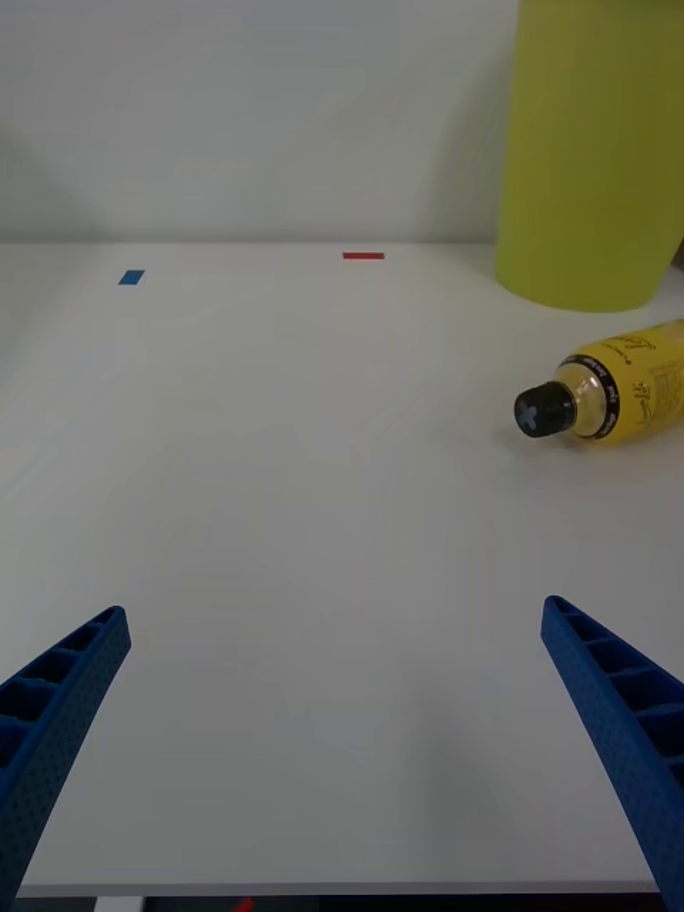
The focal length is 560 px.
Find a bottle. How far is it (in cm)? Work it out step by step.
Location: (633, 385)
Opposite edges: (593, 343), (618, 443)
Span in pixels = √((618 - 593)² + (443 - 343)²) = 103 px
Real span ≈ 6.4 cm
Depth = focal length · real span / span in pixels = 560 · 6.4 / 103 = 34.8 cm
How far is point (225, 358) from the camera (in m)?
0.448
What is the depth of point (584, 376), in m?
0.336
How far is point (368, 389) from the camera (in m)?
0.413
